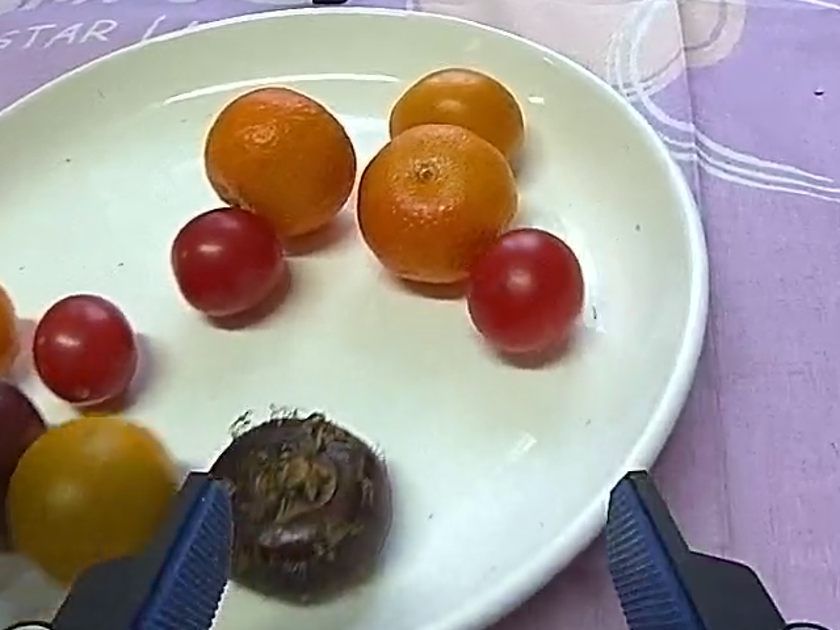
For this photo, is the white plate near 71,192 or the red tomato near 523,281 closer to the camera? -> The red tomato
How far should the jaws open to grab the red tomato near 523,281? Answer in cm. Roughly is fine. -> Approx. 3 centimetres
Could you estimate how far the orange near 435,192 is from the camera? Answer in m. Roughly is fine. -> Approx. 0.21 metres
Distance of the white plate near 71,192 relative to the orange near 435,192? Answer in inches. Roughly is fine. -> Approx. 6 inches
